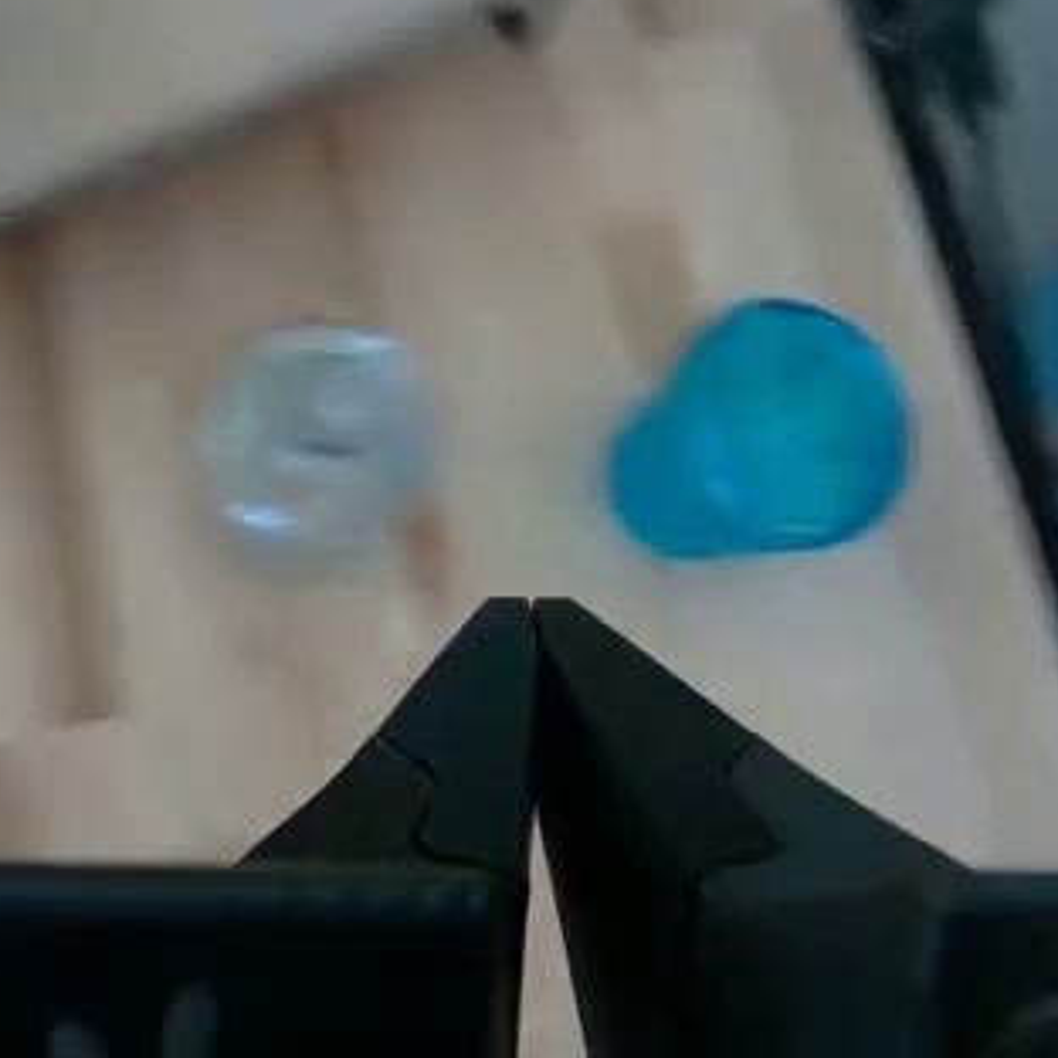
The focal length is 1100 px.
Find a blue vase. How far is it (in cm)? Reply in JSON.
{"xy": [761, 452], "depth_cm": 29.4}
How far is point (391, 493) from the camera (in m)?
0.268
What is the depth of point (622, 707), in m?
0.080
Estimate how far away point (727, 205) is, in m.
0.408
